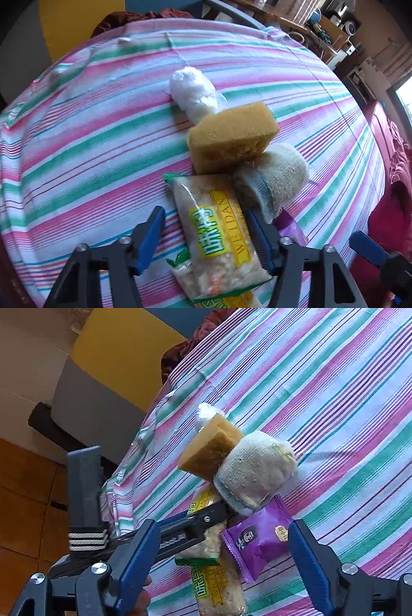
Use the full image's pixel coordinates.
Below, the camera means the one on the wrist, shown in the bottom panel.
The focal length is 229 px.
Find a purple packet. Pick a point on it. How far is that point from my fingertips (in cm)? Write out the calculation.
Where the fingertips would meet: pixel (225, 523), depth ≈ 12.9 cm
Purple packet: pixel (259, 541), depth ≈ 16.9 cm
Ahead = object depth - fingertip depth = 16.9 - 12.9 = 4.0 cm
Right of the fingertips ≈ 2.6 cm
Down from the fingertips ≈ 2.7 cm
Distance = sqrt(ahead^2 + right^2 + down^2) = sqrt(4.0^2 + 2.6^2 + 2.7^2) = 5.5 cm
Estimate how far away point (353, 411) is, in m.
0.183
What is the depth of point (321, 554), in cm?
8.3
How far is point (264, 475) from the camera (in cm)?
19.2
